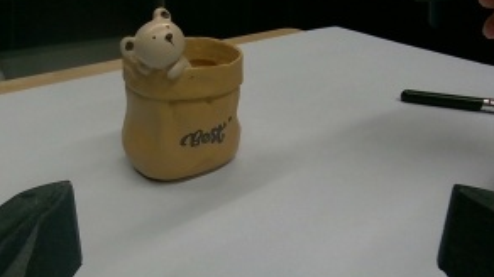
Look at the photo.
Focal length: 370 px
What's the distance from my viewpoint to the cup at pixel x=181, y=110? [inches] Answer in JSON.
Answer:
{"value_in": 8.7}
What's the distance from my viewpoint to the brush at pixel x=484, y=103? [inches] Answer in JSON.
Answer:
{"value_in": 14.0}
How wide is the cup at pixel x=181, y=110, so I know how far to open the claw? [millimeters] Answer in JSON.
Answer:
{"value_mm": 72}
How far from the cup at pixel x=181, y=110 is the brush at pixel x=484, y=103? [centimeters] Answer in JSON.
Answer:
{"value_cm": 31.3}
